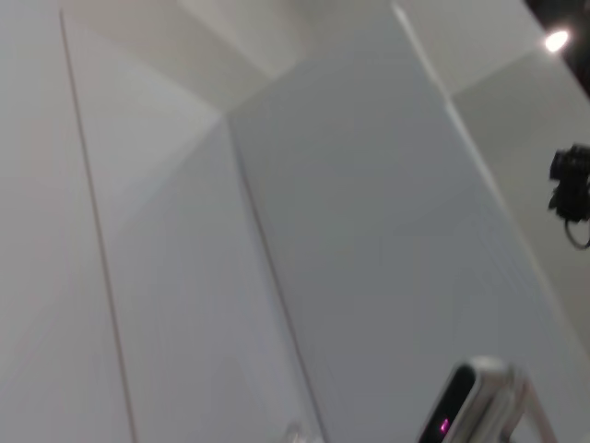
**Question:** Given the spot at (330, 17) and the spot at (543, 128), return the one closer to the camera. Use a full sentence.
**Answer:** Out of the spot at (330, 17) and the spot at (543, 128), closest to the camera is the spot at (543, 128).

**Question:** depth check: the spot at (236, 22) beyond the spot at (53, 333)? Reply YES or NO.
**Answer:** YES

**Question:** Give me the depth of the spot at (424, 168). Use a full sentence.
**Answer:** The spot at (424, 168) lies at roughly 34.6 inches from the camera.

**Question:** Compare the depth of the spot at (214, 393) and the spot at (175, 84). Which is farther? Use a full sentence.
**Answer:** For the spot at (214, 393) versus the spot at (175, 84), the deeper object is the spot at (175, 84).

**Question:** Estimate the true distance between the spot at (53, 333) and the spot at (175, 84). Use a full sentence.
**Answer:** The vector from the spot at (53, 333) to the spot at (175, 84) has a length of 23.9 inches.

